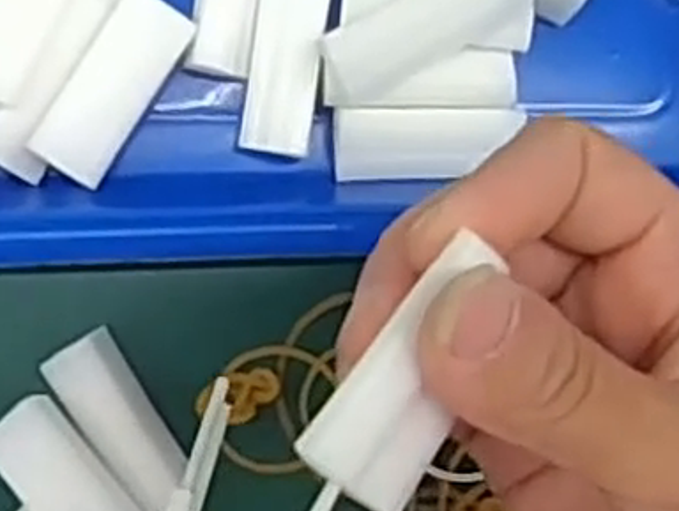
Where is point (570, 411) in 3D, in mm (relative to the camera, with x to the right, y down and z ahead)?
(36, 25, 195)

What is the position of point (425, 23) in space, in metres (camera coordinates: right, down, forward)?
(0.019, -0.052, 0.277)

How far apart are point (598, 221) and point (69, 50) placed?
127mm

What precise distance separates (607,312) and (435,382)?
0.048 m

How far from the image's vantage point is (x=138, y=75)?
0.283m

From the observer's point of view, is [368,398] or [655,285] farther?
[655,285]

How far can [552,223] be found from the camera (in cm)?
22.1

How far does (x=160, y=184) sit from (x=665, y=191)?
4.97 inches

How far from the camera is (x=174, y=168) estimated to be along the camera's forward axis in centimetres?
30.1

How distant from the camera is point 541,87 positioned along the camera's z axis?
1.028 feet

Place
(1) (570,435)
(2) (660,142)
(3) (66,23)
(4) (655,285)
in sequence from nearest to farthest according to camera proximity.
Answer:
(1) (570,435) < (4) (655,285) < (3) (66,23) < (2) (660,142)

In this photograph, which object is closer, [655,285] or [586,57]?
[655,285]

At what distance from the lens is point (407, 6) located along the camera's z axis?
0.902ft

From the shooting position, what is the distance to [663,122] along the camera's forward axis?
0.317m

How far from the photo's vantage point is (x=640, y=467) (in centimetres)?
19.5

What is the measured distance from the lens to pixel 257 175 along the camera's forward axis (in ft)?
0.994

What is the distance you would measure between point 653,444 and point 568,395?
0.016m

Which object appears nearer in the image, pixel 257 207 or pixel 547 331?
pixel 547 331

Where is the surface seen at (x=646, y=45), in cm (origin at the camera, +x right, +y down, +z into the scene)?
(7.9, -5.4, 31.9)

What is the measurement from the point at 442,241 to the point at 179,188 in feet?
0.372

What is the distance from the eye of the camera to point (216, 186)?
30.0 centimetres

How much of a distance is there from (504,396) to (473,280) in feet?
0.063

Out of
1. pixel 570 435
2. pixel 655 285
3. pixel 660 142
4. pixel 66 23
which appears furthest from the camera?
pixel 660 142
